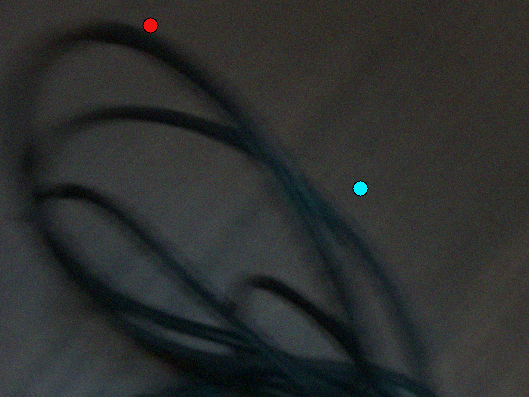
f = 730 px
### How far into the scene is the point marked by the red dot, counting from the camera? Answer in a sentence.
The depth of the point marked by the red dot is 0.355m.

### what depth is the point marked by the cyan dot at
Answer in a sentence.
The camera is separated from the point marked by the cyan dot by 0.326m.

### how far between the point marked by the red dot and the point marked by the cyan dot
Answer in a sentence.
The distance of the point marked by the red dot from the point marked by the cyan dot is about 0.125m.

